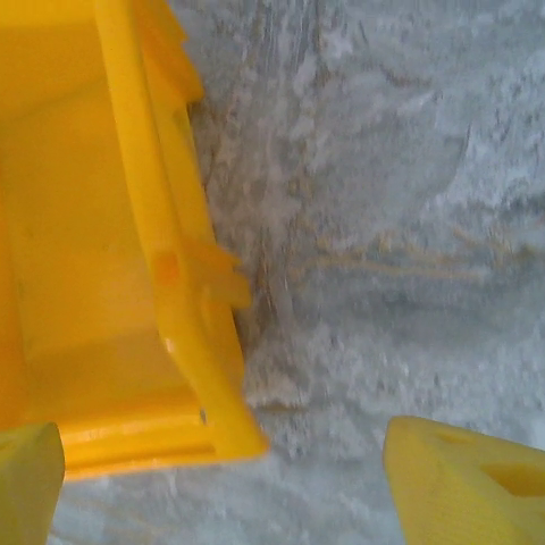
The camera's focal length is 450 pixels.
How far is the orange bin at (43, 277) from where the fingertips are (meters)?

0.142

